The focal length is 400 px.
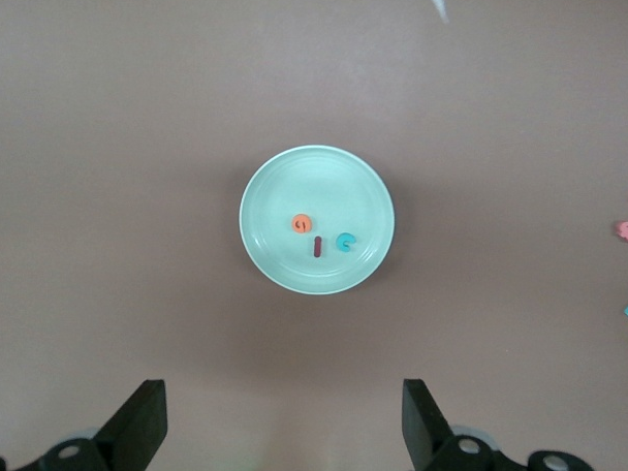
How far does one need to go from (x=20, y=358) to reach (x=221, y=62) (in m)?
0.569

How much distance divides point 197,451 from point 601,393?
0.638m

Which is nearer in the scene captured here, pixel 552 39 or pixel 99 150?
pixel 552 39

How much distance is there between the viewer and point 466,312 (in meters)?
0.560

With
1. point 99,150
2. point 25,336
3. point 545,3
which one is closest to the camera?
point 545,3

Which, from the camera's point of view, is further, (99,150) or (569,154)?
(99,150)

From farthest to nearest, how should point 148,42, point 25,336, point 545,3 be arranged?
point 25,336 → point 148,42 → point 545,3

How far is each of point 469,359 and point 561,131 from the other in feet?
1.086

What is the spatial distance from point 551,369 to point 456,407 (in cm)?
14.8

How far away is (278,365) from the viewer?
0.607 m

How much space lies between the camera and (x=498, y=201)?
51.2 cm

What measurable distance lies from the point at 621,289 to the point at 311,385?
1.485 ft

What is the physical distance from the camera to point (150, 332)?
0.606 m

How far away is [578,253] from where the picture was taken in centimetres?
52.5

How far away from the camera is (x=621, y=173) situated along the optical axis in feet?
1.614

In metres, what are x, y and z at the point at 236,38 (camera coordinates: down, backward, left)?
(-0.236, -0.478, 0.094)

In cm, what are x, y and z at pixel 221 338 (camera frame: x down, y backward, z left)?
(15.5, -60.0, 13.9)

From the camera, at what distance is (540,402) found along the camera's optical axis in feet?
1.951

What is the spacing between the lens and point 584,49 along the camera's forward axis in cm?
45.6

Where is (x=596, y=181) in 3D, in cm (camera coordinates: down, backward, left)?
(-6.8, -49.7, -35.2)

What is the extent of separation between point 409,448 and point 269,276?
1.339ft

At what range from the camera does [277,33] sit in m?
0.473

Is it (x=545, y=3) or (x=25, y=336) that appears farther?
(x=25, y=336)
